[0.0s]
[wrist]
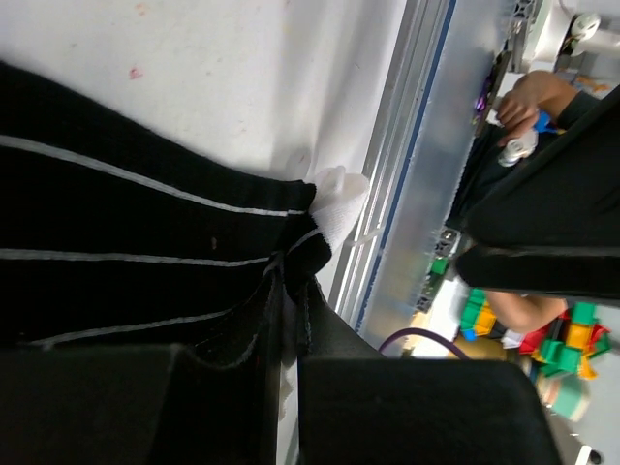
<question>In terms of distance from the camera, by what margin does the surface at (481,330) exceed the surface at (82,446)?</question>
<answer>around 214.5 cm</answer>
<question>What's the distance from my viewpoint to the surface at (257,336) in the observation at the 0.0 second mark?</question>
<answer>around 8.3 cm</answer>
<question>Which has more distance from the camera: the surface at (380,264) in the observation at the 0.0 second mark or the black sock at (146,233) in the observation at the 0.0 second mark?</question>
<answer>the surface at (380,264) in the observation at the 0.0 second mark</answer>
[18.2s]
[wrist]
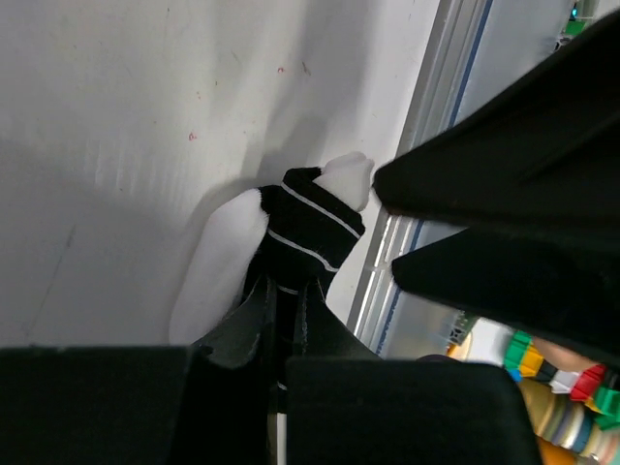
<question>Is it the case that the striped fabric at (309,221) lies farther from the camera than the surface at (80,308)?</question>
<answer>yes</answer>
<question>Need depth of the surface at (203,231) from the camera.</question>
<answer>around 12.8 cm</answer>
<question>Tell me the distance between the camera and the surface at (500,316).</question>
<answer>around 13.2 cm</answer>
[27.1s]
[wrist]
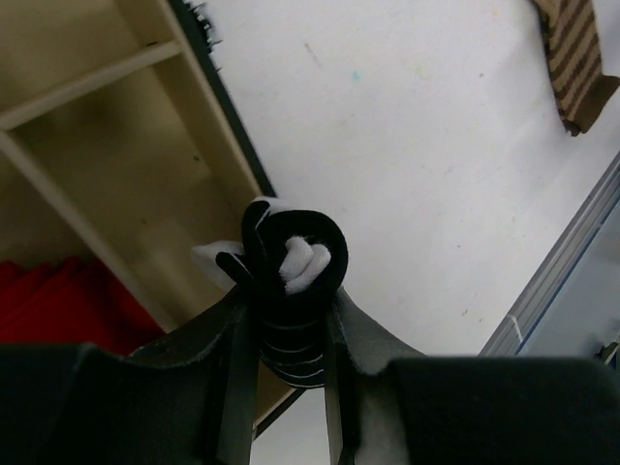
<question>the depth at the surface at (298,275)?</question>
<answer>around 11.7 cm</answer>
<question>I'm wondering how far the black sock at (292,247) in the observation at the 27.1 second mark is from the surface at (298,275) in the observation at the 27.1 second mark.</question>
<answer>around 0.9 cm</answer>
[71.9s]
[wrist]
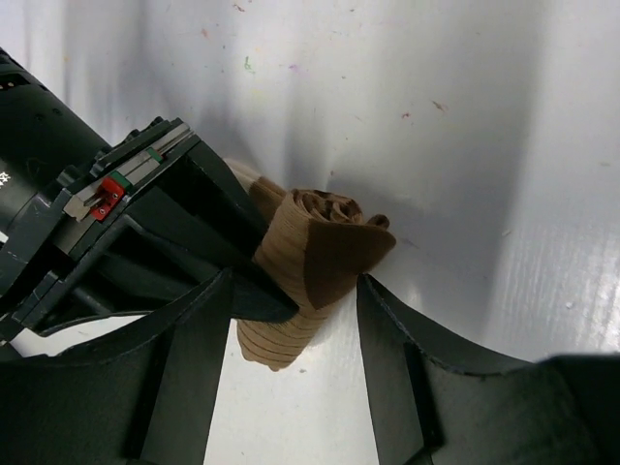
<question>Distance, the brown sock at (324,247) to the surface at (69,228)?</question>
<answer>around 9.5 cm</answer>
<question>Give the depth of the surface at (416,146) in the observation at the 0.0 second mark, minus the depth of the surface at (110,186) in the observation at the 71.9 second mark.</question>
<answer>16.1 cm</answer>
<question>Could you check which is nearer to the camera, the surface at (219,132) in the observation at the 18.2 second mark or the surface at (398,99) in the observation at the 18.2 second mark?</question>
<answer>the surface at (219,132) in the observation at the 18.2 second mark</answer>
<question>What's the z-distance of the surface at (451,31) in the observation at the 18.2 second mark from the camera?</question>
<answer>around 23.8 cm</answer>
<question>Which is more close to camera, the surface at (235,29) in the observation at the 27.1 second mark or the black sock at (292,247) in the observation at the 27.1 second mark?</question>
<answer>the black sock at (292,247) in the observation at the 27.1 second mark</answer>
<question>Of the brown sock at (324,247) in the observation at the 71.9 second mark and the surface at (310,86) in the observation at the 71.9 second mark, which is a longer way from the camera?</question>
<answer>the surface at (310,86) in the observation at the 71.9 second mark</answer>
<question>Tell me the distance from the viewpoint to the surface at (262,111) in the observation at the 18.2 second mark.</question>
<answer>around 13.1 cm</answer>
